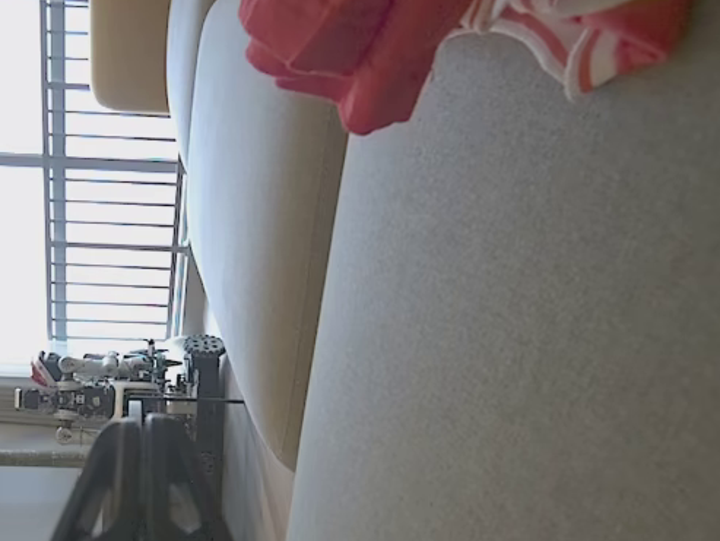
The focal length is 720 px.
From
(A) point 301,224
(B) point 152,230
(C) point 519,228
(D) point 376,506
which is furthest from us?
(B) point 152,230

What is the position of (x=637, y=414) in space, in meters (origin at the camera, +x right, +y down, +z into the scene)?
(0.065, 0.036, 0.202)

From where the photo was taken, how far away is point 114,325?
3.720 m

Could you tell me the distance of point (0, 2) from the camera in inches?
118.93

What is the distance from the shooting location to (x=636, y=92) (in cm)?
20.9

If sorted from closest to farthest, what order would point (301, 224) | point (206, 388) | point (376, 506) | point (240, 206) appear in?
point (376, 506), point (301, 224), point (240, 206), point (206, 388)

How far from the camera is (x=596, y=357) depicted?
215 millimetres

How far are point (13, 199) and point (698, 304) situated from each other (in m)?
3.645

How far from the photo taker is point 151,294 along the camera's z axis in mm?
3679

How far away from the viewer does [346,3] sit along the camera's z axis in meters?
0.200

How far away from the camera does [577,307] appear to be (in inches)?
8.73

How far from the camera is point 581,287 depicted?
0.726 ft

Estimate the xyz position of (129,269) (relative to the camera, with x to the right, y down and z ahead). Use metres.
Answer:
(-1.160, -0.013, 3.600)

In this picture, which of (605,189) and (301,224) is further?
(301,224)

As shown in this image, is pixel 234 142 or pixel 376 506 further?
pixel 234 142

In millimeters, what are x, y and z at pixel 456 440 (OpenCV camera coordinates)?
(33, 62, 279)

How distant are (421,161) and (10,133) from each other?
11.243 ft

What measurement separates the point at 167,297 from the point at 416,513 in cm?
353.7

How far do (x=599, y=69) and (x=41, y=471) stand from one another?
3.733m

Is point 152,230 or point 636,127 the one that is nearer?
point 636,127

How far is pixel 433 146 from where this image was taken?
0.307 meters

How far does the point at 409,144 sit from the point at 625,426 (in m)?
0.162

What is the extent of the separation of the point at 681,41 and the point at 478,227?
3.43 inches
